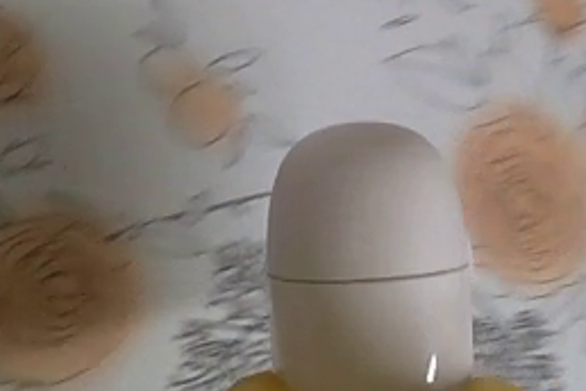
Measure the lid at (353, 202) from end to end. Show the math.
Physical span ~ 1.9 cm
Opposite edges: (271, 202), (457, 202)
Span in pixels = 457 - 271 = 186 px
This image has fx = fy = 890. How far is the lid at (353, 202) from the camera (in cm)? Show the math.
Depth = focal length * physical span / span in pixels = 890 * 1.9 / 186 = 9.1 cm
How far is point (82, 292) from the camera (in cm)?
14.2
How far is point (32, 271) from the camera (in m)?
0.139
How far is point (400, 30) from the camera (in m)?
0.194
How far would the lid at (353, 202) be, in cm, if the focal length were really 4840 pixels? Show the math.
Depth = focal length * physical span / span in pixels = 4840 * 1.9 / 186 = 49.4 cm
